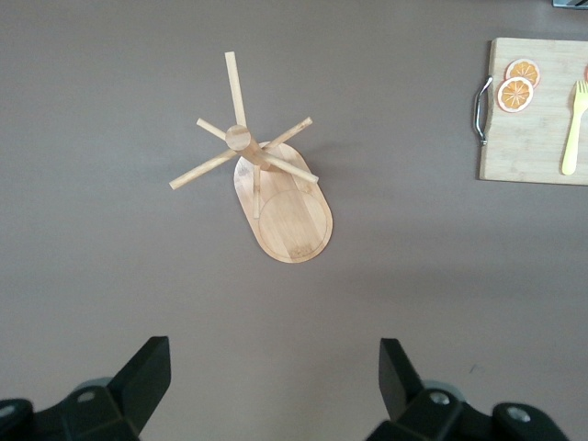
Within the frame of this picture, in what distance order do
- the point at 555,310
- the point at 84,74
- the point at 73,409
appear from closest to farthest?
the point at 73,409 < the point at 84,74 < the point at 555,310

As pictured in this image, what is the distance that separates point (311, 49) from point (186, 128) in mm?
255

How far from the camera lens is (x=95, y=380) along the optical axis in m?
0.655

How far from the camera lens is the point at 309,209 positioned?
0.620 metres

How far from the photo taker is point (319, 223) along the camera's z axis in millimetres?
623

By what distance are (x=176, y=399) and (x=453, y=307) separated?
21.25 inches

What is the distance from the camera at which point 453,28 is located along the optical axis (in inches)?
23.83

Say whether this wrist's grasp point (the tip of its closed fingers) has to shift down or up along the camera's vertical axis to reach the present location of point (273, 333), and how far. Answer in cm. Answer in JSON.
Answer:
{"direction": "down", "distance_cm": 13.8}

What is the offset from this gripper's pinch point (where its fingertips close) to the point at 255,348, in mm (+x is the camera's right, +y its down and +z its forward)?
(-65, 166, 488)

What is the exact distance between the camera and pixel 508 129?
606 millimetres

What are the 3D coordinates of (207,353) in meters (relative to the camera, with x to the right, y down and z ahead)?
(-0.165, 0.237, 0.653)

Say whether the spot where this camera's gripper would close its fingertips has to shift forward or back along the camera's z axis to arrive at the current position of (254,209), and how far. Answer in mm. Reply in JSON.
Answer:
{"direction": "forward", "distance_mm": 443}

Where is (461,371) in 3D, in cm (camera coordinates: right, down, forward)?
(30.7, 27.4, 65.9)

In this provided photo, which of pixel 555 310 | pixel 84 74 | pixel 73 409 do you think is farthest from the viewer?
pixel 555 310

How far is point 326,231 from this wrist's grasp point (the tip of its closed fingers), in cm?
46.7

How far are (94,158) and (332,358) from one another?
55.6 cm

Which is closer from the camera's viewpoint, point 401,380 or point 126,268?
point 401,380

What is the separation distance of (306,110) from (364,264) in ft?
0.947

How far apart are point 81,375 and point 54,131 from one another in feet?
1.452

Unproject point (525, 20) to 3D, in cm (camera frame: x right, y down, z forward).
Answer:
(39.2, -34.9, 60.4)

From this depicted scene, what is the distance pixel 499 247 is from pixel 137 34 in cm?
73.5

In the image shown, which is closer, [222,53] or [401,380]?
[401,380]

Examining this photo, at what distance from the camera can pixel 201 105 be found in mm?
612

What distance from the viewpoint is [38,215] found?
24.60 inches

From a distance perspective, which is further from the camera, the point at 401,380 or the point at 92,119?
the point at 92,119

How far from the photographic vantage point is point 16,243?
0.629 metres

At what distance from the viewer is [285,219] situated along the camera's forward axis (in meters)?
0.622
